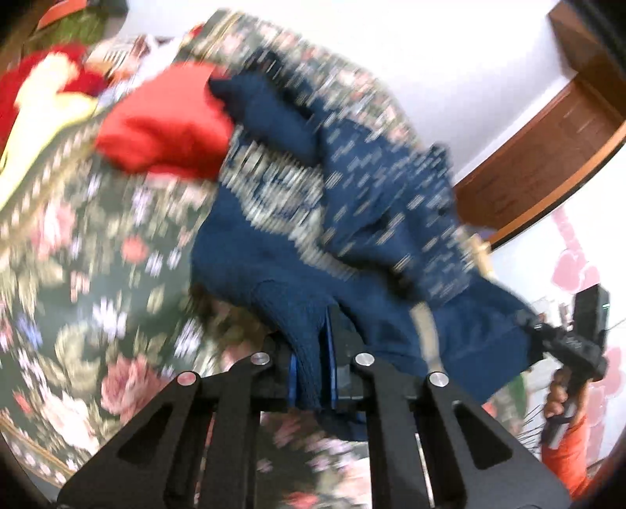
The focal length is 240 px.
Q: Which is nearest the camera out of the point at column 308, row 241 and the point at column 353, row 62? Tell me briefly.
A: That's the point at column 308, row 241.
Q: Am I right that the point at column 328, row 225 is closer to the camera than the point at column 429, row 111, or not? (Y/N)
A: Y.
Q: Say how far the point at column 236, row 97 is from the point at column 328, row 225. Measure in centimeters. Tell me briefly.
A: Close to 17.1cm.
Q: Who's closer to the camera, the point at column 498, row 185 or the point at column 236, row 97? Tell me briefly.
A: The nearer one is the point at column 236, row 97.
